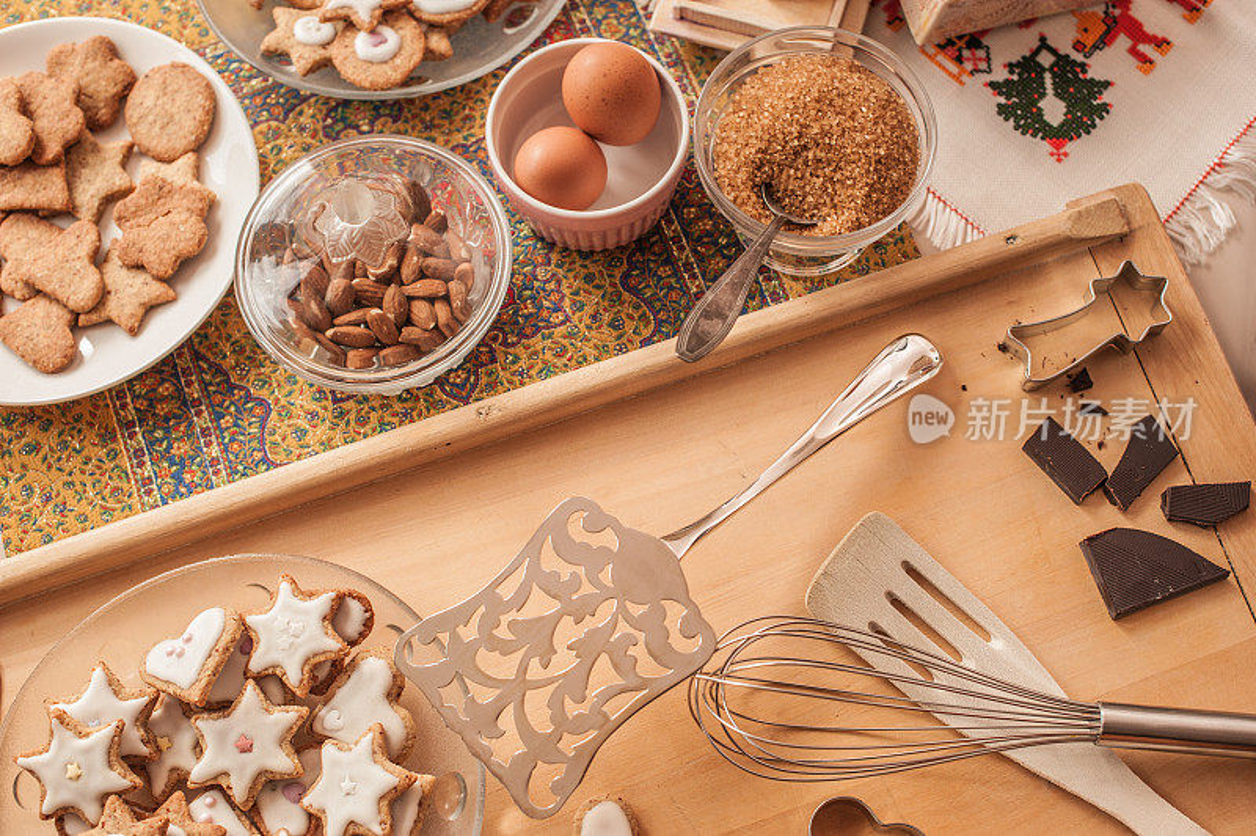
Input: Guess how far pixel (956, 494) is from the lens.
a: 193 mm
b: 348 mm
c: 107 mm
d: 627 mm
Output: d: 627 mm
Input: Guess how far the glass bowl of brown sugar at (814, 143) is from the lens.
a: 629 mm
b: 313 mm
Output: a: 629 mm
Input: Guess how far the glass bowl of almonds at (374, 264) is from the lens.
a: 1796 mm
b: 1064 mm
c: 630 mm
Output: c: 630 mm
Input: Guess how far the pink ramekin at (625, 164) is from the lens.
a: 672 mm
b: 99 mm
c: 355 mm
d: 188 mm
Output: a: 672 mm
Input: Guess how far the glass bowl at (317, 186) is from the lens.
a: 193 mm
b: 663 mm
c: 104 mm
d: 358 mm
Output: b: 663 mm
Input: Guess how far the metal spoon in sugar bowl at (730, 289) is from the lens.
a: 630 mm
b: 300 mm
Output: a: 630 mm
